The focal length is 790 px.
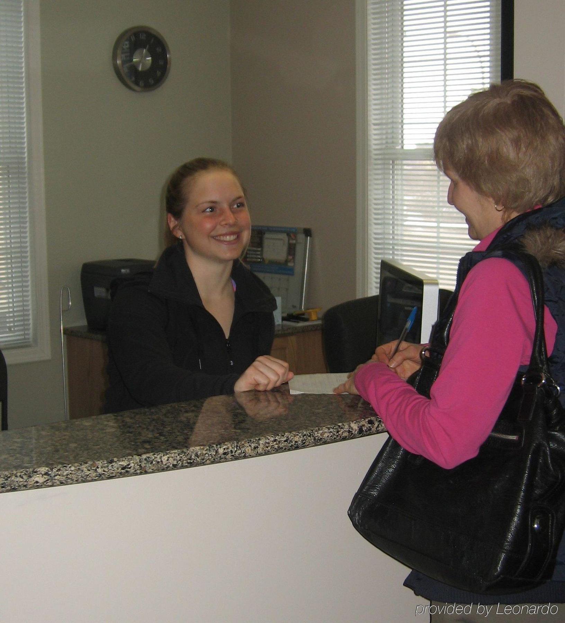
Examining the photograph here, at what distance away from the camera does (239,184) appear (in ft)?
7.61

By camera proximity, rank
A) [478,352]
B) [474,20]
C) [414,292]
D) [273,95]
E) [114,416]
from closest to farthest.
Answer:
1. [478,352]
2. [114,416]
3. [414,292]
4. [474,20]
5. [273,95]

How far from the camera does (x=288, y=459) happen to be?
4.04 feet

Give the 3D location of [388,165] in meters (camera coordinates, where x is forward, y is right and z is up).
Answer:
(4.09, 0.55, 0.76)

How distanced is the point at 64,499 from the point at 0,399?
6.21 feet

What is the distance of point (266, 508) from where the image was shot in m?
1.22

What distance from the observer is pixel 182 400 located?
1.73m

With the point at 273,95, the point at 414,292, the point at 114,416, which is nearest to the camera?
the point at 114,416

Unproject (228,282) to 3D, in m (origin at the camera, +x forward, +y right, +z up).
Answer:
(2.27, -0.16, 0.08)

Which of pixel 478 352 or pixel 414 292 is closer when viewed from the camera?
pixel 478 352

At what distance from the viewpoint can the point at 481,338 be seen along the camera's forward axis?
0.96 metres

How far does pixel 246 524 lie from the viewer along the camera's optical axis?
1.20 meters

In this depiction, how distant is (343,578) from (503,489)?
449 millimetres

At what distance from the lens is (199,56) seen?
15.1ft

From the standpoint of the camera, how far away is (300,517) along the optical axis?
125 cm

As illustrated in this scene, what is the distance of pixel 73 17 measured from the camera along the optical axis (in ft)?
13.3

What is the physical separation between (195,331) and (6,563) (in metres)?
1.12

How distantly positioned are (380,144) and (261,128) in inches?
34.1

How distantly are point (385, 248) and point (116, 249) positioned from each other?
1.47m

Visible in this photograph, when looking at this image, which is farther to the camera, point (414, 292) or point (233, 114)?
point (233, 114)

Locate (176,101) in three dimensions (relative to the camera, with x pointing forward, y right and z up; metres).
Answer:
(4.53, -0.61, 1.21)

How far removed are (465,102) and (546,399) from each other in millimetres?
439

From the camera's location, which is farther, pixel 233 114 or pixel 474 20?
pixel 233 114
